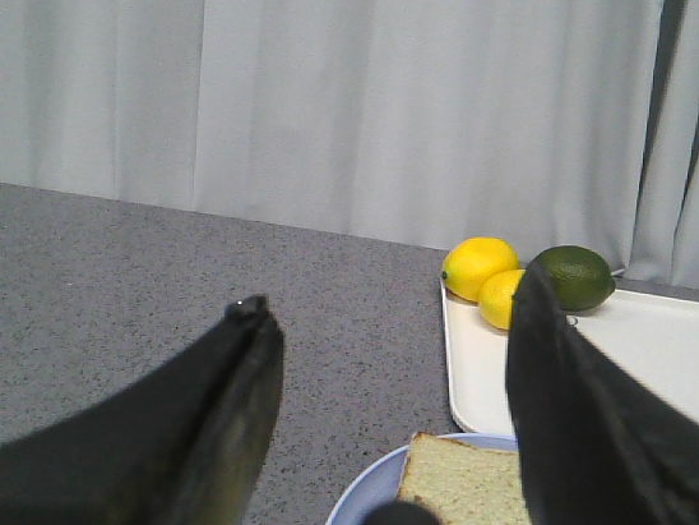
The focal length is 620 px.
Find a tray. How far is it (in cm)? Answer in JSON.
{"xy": [690, 350], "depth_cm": 63.7}
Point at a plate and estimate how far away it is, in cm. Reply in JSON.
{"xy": [375, 486], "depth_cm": 38.0}
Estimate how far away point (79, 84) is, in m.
0.698
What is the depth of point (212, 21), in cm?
67.1
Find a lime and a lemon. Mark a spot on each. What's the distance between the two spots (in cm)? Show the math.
Lime: pixel (579, 271), depth ≈ 64.2 cm
Lemon: pixel (477, 258), depth ≈ 63.4 cm
Offset in the image plane ≈ 10.6 cm
Depth offset = 64.2 − 63.4 = 0.8 cm
Distance = √(offset in the image plane² + depth offset²) = √(10.6² + 0.8²) = 10.6 cm
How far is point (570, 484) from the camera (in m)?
0.091
